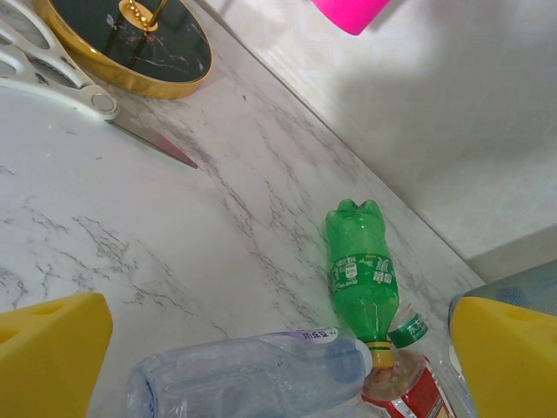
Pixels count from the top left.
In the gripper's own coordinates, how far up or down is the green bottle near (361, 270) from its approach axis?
Down by 5.1 in.
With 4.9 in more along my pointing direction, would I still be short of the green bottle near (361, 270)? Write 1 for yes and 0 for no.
1
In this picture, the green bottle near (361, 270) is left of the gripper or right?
Right.
